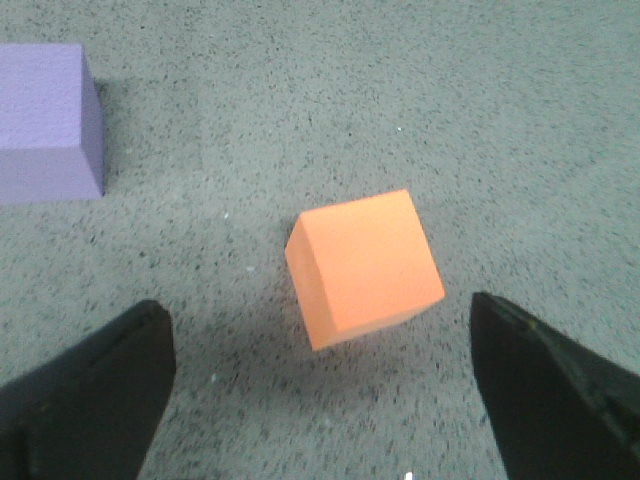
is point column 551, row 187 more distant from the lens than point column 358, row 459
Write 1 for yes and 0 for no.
1
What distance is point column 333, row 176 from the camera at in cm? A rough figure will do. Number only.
31
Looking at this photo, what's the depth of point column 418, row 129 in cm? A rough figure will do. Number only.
34
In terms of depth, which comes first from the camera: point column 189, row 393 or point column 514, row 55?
point column 189, row 393
